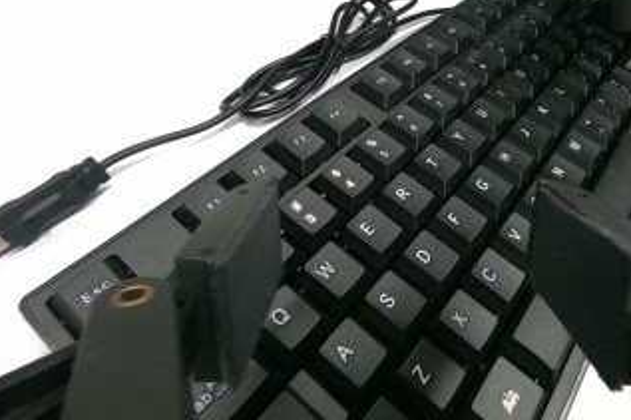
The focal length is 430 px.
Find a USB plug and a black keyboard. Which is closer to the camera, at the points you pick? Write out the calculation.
USB plug: pixel (34, 211), depth ~ 13.5 cm
Black keyboard: pixel (516, 96), depth ~ 18.9 cm
Comparison: 13.5 < 18.9
Closer to the camera: USB plug
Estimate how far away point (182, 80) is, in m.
0.195
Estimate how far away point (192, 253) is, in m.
0.067
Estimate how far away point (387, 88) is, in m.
0.177
